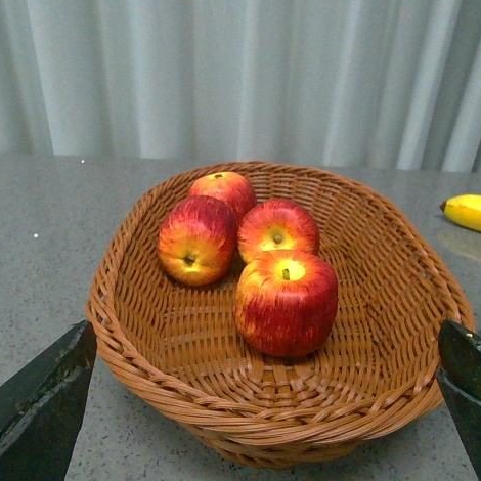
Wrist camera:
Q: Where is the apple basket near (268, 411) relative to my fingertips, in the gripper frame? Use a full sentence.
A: In the end effector's own frame, reaching the apple basket near (268, 411) takes a move of 1.1cm to the right, 8.5cm down and 4.0cm forward.
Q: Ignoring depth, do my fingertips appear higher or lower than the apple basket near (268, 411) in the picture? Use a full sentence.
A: The fingertips are higher in the picture.
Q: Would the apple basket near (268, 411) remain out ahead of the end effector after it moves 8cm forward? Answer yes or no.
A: no
